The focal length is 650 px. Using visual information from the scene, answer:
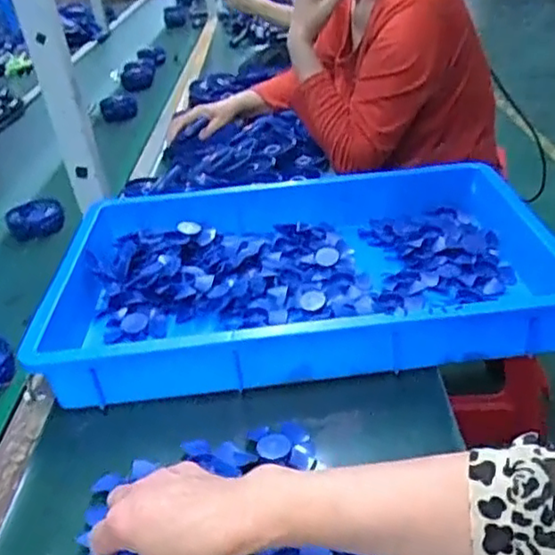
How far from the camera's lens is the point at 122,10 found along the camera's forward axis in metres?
2.434

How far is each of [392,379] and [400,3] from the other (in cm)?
61.2

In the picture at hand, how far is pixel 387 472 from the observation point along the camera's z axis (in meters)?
0.410

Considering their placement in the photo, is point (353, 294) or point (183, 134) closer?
point (353, 294)

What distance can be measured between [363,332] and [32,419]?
0.336 m

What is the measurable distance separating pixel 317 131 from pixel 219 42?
1.246 metres

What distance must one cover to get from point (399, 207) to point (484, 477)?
550 millimetres

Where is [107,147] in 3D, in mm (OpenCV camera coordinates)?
(-396, -303, 1540)

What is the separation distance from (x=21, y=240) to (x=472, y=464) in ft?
2.758

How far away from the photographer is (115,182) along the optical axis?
1.578 meters

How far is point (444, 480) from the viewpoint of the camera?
0.403m

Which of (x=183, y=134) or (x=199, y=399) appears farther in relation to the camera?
(x=183, y=134)

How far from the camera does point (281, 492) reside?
0.400 m

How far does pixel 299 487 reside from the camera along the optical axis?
1.320 feet

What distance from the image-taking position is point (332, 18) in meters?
1.150

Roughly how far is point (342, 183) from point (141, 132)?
784 mm

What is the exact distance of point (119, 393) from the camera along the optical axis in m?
0.641

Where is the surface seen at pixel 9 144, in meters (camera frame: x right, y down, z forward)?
(-0.551, -0.273, 1.368)

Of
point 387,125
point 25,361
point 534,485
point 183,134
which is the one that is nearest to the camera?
point 534,485

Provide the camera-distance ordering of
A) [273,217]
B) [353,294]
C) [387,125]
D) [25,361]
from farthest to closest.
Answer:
[387,125] > [273,217] > [353,294] > [25,361]

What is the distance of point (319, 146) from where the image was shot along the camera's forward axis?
113.1 centimetres

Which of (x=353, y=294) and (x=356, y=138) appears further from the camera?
(x=356, y=138)

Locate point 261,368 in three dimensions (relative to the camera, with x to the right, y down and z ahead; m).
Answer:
(-0.016, 0.089, 0.640)
